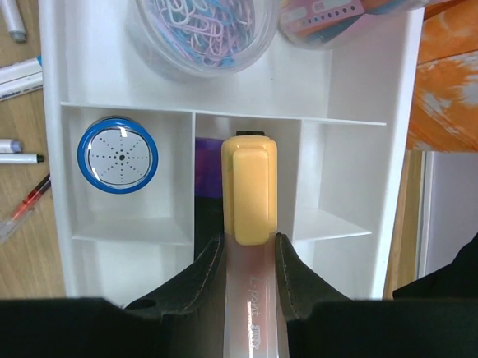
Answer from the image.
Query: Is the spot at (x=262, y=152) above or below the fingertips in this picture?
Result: above
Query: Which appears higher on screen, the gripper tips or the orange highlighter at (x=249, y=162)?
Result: the orange highlighter at (x=249, y=162)
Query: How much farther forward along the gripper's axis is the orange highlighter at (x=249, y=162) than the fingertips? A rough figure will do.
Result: 1 cm
